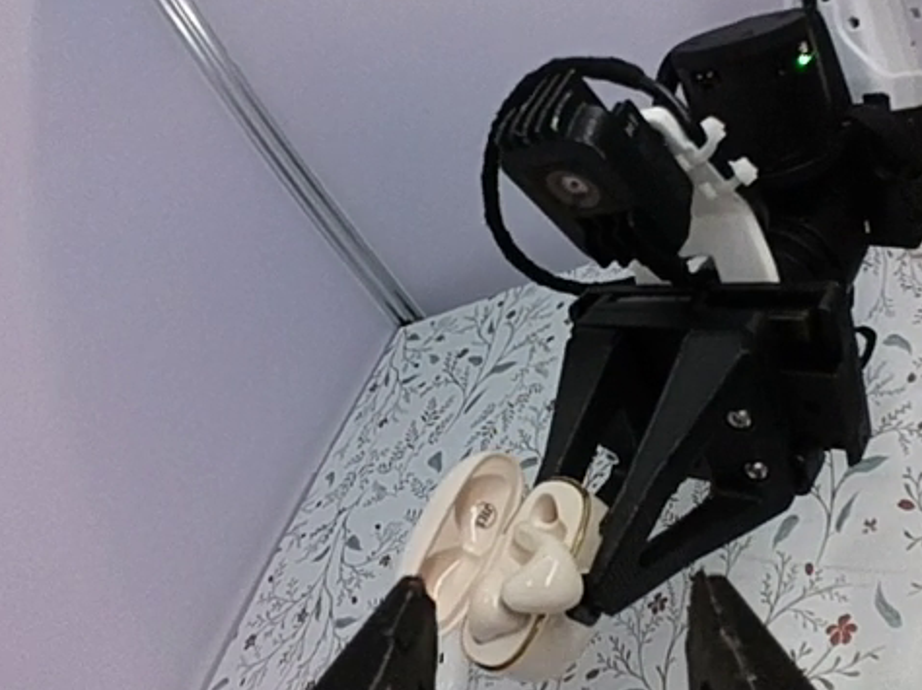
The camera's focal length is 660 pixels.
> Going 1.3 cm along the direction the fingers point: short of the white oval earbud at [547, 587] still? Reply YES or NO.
YES.
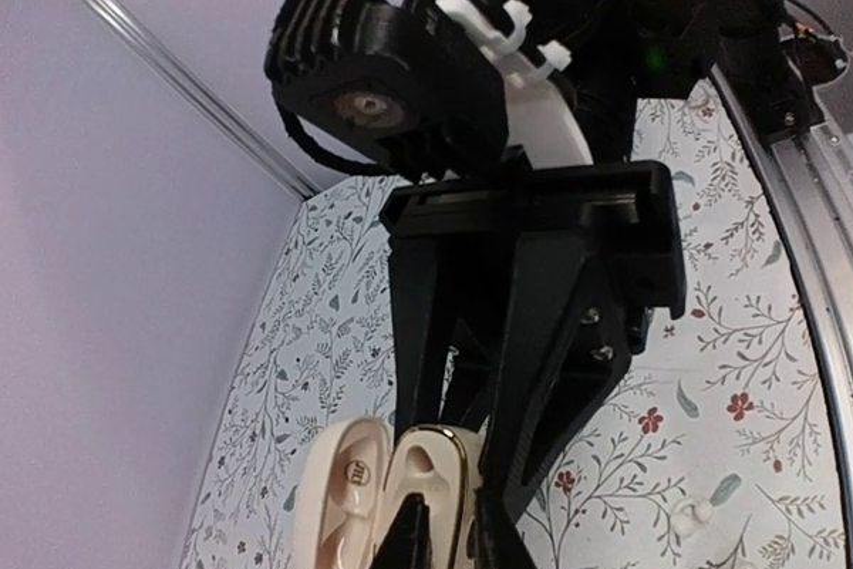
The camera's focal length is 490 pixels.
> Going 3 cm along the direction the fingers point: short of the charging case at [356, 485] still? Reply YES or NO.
NO.
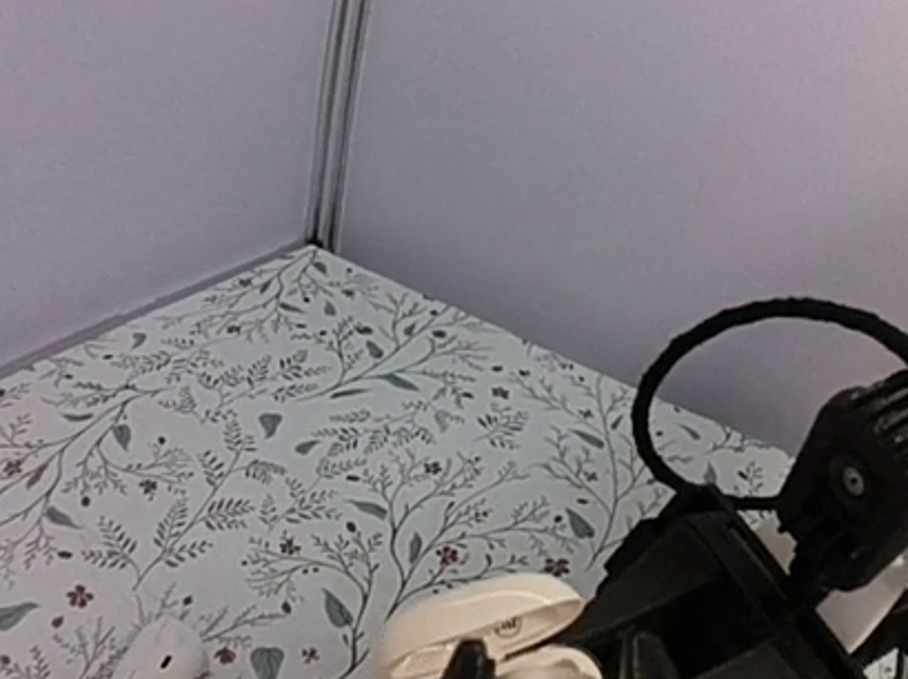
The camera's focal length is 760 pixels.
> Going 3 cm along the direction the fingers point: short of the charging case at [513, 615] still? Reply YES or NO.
YES.
